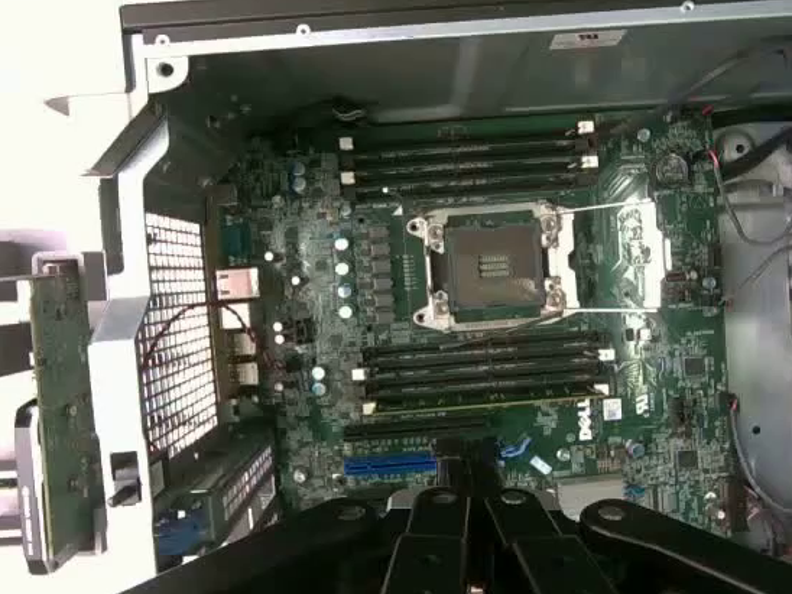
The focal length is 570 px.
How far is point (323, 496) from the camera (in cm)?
35.3
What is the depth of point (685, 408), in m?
0.355
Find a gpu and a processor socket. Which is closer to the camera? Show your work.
Gpu: at (59, 409), depth ≈ 30.1 cm
Processor socket: at (495, 263), depth ≈ 34.9 cm
Comparison: 30.1 < 34.9
Closer to the camera: gpu
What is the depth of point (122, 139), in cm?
20.5
